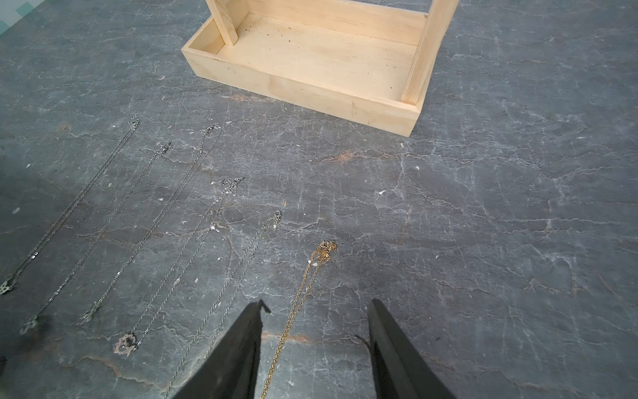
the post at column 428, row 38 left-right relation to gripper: right
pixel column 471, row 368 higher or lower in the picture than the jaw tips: lower
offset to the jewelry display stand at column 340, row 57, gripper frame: right by 34 mm, up by 107 mm, forward by 299 mm
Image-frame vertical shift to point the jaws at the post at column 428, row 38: up
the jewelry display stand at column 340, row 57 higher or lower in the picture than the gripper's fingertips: higher
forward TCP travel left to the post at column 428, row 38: 158 mm
